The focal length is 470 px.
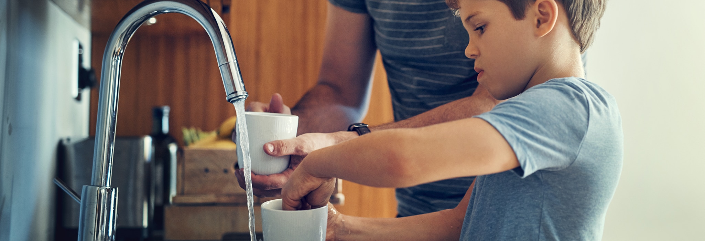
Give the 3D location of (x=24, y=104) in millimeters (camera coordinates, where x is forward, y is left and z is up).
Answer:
(778, 549, 26)

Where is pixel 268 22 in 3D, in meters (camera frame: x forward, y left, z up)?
(1.85, 0.34, 0.39)

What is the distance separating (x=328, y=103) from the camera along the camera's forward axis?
1151 mm

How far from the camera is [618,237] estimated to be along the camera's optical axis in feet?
5.91

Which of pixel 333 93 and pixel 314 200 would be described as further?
pixel 333 93

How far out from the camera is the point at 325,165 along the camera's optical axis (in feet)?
1.65

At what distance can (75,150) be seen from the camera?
1.03m

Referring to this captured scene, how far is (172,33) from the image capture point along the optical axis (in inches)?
64.8

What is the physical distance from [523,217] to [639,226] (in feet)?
5.09

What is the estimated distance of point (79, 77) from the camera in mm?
1168

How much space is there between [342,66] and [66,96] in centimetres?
66

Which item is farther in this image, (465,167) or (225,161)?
(225,161)

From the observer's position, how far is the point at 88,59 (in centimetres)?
133

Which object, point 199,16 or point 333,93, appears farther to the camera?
point 333,93

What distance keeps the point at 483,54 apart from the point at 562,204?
223mm

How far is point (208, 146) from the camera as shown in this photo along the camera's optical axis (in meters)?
1.30

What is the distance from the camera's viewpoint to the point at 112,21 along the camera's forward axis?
1261 mm

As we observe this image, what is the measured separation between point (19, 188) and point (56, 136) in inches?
10.6

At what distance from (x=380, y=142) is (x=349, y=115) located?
733 mm

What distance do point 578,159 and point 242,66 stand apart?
5.08ft

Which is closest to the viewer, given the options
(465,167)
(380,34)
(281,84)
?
(465,167)

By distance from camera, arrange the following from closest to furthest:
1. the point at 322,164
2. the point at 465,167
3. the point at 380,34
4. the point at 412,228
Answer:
1. the point at 465,167
2. the point at 322,164
3. the point at 412,228
4. the point at 380,34

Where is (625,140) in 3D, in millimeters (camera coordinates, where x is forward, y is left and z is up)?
(1806, -1060, -79)
